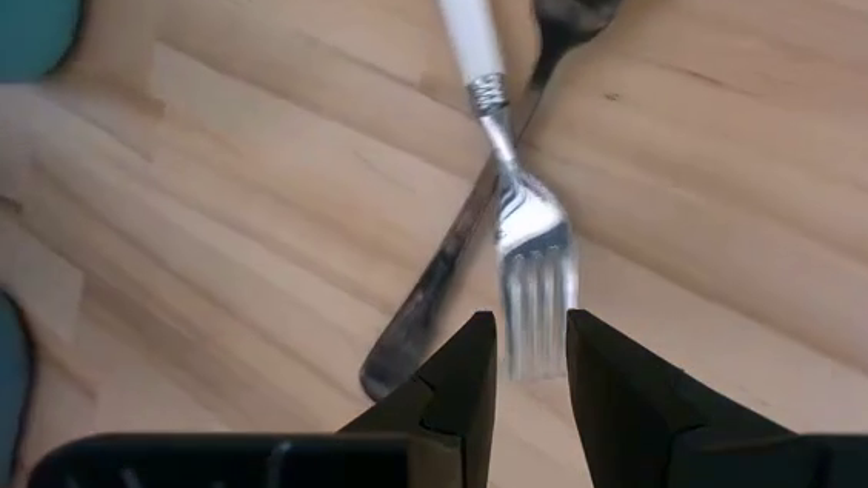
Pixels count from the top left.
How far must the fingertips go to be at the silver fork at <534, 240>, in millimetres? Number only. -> 42
